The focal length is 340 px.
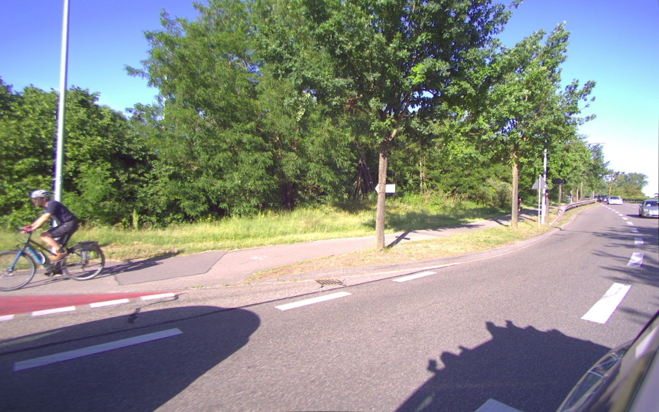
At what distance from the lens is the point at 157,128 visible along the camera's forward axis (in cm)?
1540

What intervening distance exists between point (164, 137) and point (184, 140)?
0.83 metres

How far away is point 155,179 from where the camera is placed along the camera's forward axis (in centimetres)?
1471

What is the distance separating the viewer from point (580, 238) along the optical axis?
46.4 feet

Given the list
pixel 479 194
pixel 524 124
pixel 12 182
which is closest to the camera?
pixel 12 182

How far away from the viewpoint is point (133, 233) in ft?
37.8

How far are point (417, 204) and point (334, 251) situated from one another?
2035 cm

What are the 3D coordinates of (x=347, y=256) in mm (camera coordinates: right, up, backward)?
(600, -1372, -8935)

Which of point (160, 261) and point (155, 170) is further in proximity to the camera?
point (155, 170)

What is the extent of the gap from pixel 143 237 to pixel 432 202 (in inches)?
971

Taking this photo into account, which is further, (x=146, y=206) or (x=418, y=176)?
(x=418, y=176)

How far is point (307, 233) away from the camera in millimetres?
13167

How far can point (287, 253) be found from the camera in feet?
32.1

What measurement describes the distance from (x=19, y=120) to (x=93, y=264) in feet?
30.4

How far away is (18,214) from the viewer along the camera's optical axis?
11355 mm

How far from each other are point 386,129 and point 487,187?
3015cm

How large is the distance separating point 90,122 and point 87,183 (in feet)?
11.3

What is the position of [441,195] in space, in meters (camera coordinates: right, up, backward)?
(10.08, 0.53, -29.45)

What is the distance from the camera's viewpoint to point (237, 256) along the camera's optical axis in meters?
9.23

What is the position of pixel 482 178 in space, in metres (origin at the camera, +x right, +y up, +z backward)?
(16.73, 2.46, -36.13)

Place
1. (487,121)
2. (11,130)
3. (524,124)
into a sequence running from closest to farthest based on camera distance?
(11,130) < (524,124) < (487,121)

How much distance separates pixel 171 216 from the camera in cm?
1446
